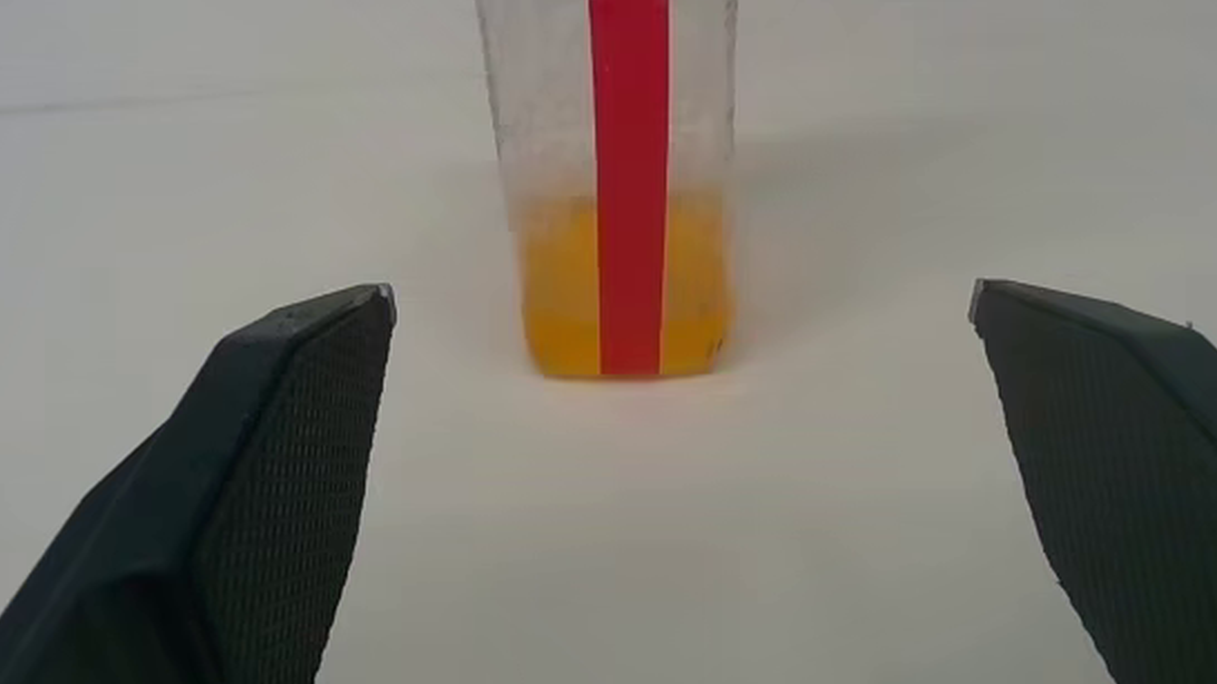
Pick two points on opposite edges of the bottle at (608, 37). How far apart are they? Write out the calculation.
Real span ≈ 4.4 cm
Opposite edges: (482, 37), (734, 37)
Apparent span = 734 - 482 = 252 px
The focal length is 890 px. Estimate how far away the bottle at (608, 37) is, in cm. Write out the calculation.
Depth = focal length · real span / apparent span = 890 · 4.4 / 252 = 15.5 cm
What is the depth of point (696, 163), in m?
0.163
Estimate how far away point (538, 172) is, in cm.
16.4
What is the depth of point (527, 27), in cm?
15.1
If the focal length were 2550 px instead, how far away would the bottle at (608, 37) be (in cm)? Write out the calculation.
Depth = focal length · real span / apparent span = 2550 · 4.4 / 252 = 44.5 cm
